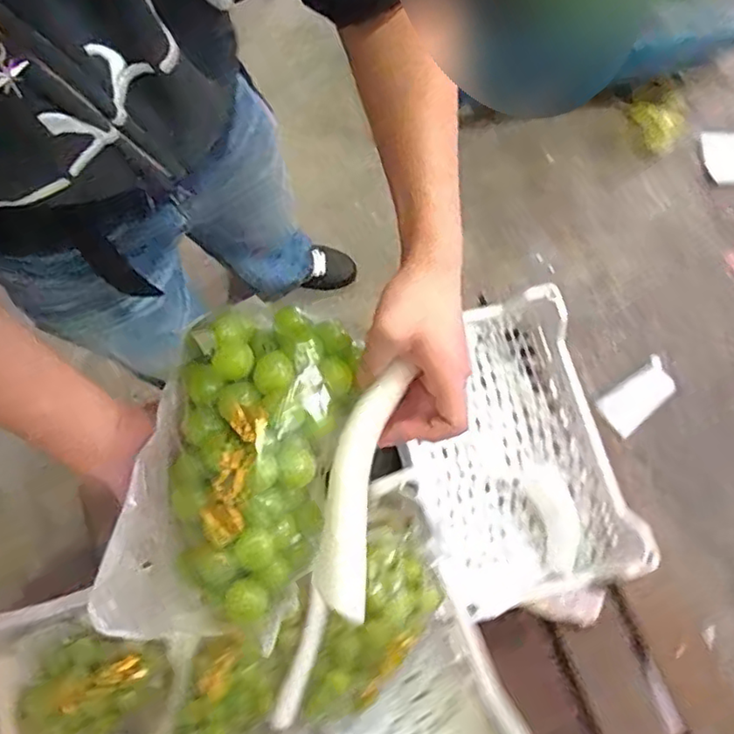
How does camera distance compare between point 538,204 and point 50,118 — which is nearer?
point 50,118

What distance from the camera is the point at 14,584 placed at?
1513 millimetres

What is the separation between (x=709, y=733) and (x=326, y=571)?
3.808 feet

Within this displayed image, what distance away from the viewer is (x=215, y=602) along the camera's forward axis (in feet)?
1.465

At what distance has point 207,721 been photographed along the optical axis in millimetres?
668

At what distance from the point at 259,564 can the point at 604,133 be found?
1.764 metres

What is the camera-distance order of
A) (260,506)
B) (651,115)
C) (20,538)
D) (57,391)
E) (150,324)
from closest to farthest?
1. (260,506)
2. (57,391)
3. (150,324)
4. (20,538)
5. (651,115)

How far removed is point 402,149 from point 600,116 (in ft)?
5.243

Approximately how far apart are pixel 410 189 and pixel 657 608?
1208 millimetres

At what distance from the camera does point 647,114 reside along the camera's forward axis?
5.744ft

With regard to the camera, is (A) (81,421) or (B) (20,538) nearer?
(A) (81,421)

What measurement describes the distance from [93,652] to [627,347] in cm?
142.6

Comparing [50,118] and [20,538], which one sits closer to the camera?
[50,118]

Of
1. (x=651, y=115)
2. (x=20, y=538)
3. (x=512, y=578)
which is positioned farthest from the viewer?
(x=651, y=115)

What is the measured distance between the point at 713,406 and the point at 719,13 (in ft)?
3.346

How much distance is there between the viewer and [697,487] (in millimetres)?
1538

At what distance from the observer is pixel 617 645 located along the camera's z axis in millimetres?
1273

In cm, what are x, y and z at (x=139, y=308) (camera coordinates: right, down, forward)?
(-27.8, -7.2, 76.3)

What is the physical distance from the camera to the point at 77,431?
49.1 centimetres

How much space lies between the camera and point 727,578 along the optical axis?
4.757ft

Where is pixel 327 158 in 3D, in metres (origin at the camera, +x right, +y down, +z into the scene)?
(-0.106, -0.558, 1.675)

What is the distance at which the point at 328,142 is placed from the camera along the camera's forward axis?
5.473 feet

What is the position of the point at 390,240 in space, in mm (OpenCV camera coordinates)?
(63, -342, 1696)
